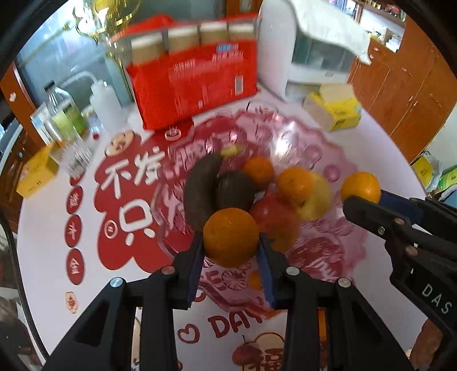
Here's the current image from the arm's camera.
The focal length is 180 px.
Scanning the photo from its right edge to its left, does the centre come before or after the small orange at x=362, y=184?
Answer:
After
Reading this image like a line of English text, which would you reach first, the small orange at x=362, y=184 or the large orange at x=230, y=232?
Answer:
The large orange
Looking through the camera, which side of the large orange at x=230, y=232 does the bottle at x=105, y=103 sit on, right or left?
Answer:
Left
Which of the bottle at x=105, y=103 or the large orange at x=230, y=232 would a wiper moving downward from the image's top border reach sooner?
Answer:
The bottle
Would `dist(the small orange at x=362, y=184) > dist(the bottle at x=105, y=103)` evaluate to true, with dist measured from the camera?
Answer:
No
